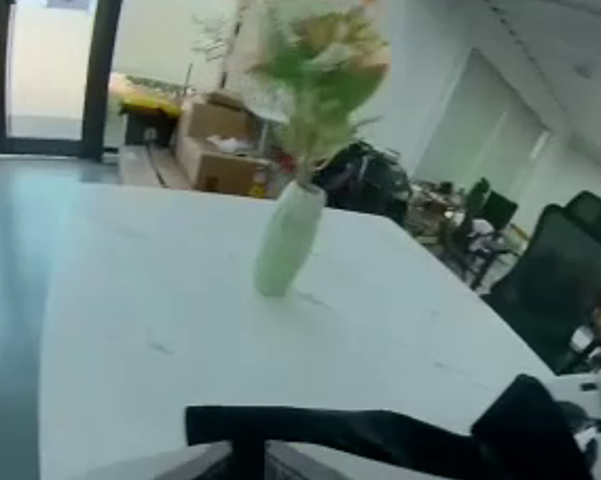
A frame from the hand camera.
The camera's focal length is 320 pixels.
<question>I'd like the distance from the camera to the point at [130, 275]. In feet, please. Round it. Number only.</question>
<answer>1</answer>
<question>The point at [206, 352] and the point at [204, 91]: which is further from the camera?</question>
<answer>point at [204, 91]</answer>
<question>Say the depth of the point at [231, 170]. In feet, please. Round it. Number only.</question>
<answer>6</answer>
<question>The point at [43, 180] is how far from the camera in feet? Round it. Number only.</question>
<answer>6</answer>
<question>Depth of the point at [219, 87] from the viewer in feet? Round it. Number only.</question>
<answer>8</answer>
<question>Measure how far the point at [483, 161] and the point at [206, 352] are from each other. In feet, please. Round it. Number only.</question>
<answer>17</answer>
